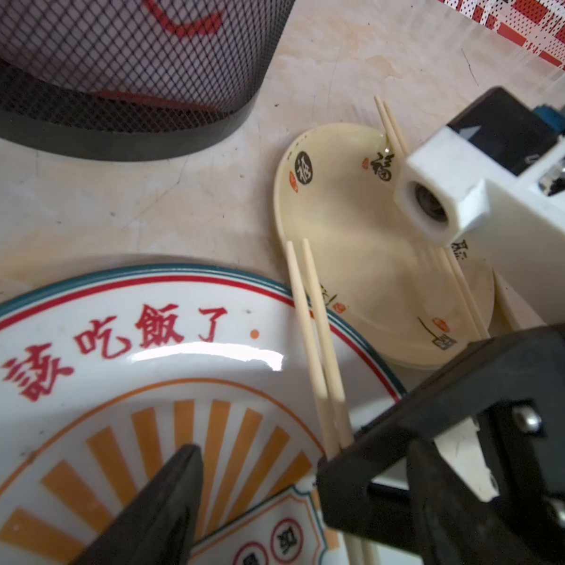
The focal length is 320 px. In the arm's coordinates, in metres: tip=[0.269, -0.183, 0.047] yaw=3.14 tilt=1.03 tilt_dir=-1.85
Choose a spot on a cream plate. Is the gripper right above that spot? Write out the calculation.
Cream plate: pixel (381, 269)
Spot straight below the gripper: (269, 460)
Gap right in the picture ≈ 0.064 m
Gap up in the picture ≈ 0.092 m
Picture right, in the arm's axes = (cos(yaw), sin(yaw)) = (cos(3.14), sin(3.14)) = (-1.000, 0.002)
Picture up, in the arm's axes = (-sin(yaw), cos(yaw)) = (-0.002, -1.000)
Move = gap right × picture right + gap up × picture up = 0.064 × (-1.000, 0.002) + 0.092 × (-0.002, -1.000) = (-0.064, -0.092) m
Target = tip + move = (0.269, -0.183) + (-0.064, -0.092) = (0.205, -0.275) m
Length of the move = √((-0.064)² + (-0.092)²) = 0.112 m
Lined up (within 0.02 m)? 0.112 ≥ 0.02, so no
